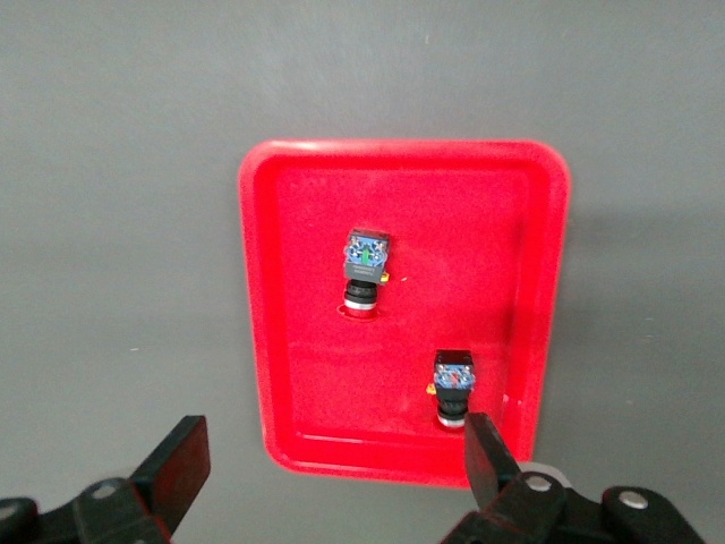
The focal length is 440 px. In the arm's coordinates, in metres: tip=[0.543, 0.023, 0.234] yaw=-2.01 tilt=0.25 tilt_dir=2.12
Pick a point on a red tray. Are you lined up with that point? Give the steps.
Red tray: at (471, 212)
Where the gripper would land: (389, 276)
Gap right in the image ≈ 0.067 m
Gap up in the image ≈ 0.050 m
Image right, in the arm's axes = (cos(yaw), sin(yaw)) = (cos(-2.01), sin(-2.01)) = (-0.425, -0.905)
Image up, in the arm's axes = (-sin(yaw), cos(yaw)) = (0.905, -0.425)
Move = gap right · image right + gap up · image up = 0.067 · (-0.425, -0.905) + 0.050 · (0.905, -0.425) = (0.017, -0.082) m
Goal = tip + move = (0.543, 0.023) + (0.017, -0.082) = (0.560, -0.059) m
Distance to move = √(0.017² + (-0.082)²) = 0.084 m
Lined up (within 0.02 m)? 0.084 ≥ 0.02, so no
